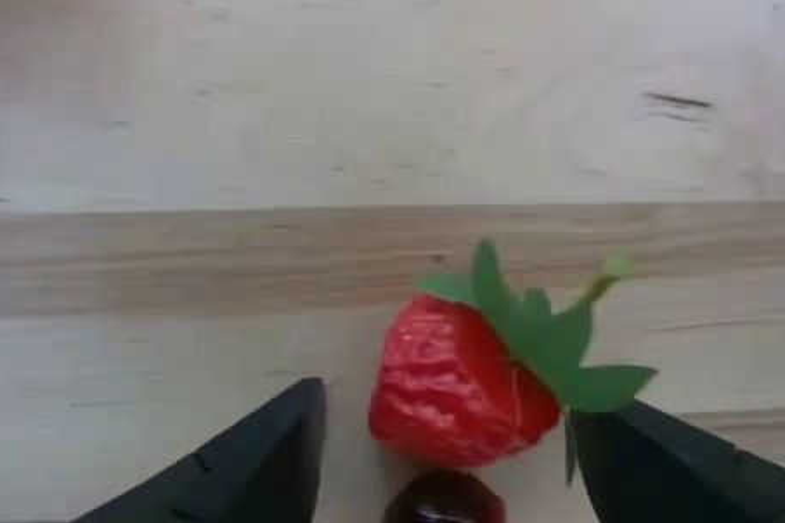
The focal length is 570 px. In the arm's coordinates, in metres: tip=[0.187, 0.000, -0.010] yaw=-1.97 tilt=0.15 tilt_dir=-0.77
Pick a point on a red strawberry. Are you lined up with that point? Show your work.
Red strawberry: pixel (461, 381)
Going straight down, the gripper lands at: (464, 404)
Gap right in the image ≈ -0.003 m
Gap up in the image ≈ 0.012 m
Image right, in the arm's axes = (cos(yaw), sin(yaw)) = (cos(-1.97), sin(-1.97)) = (-0.389, -0.921)
Image up, in the arm's axes = (-sin(yaw), cos(yaw)) = (0.921, -0.389)
Move = gap right · image right + gap up · image up = -0.003 · (-0.389, -0.921) + 0.012 · (0.921, -0.389) = (0.012, -0.002) m
New position = tip + move = (0.187, 0.000) + (0.012, -0.002) = (0.199, -0.002) m
Length of the move = √(0.012² + (-0.002)²) = 0.012 m
Lined up (within 0.02 m)? 0.012 < 0.02, so yes
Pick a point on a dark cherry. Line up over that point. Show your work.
Dark cherry: pixel (444, 520)
Going straight down, the gripper lands at: (464, 404)
Gap right in the image ≈ -0.004 m
Gap up in the image ≈ -0.018 m
Image right, in the arm's axes = (cos(yaw), sin(yaw)) = (cos(-1.97), sin(-1.97)) = (-0.389, -0.921)
Image up, in the arm's axes = (-sin(yaw), cos(yaw)) = (0.921, -0.389)
Move = gap right · image right + gap up · image up = -0.004 · (-0.389, -0.921) + (-0.018) · (0.921, -0.389) = (-0.015, 0.011) m
New position = tip + move = (0.187, 0.000) + (-0.015, 0.011) = (0.172, 0.011) m
Length of the move = √((-0.015)² + 0.011²) = 0.019 m
Lined up before moving (within 0.02 m)? 0.019 < 0.02, so yes
